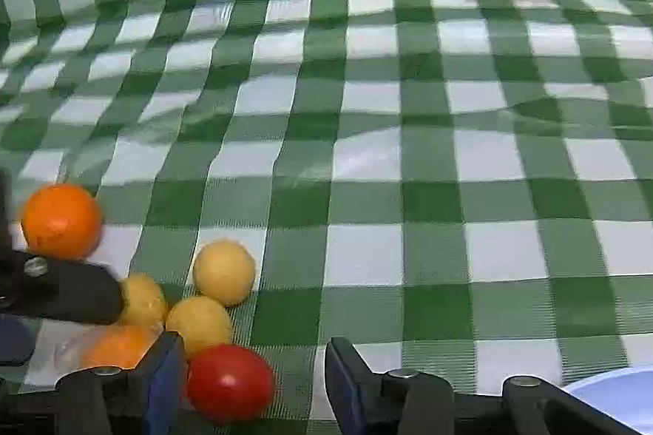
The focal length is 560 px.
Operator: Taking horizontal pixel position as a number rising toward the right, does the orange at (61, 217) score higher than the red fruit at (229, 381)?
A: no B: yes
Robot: A
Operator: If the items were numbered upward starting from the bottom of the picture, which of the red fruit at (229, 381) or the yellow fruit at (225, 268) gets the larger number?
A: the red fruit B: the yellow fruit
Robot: B
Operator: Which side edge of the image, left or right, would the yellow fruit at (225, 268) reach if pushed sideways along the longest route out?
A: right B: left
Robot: A
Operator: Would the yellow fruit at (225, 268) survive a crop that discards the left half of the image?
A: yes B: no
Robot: B
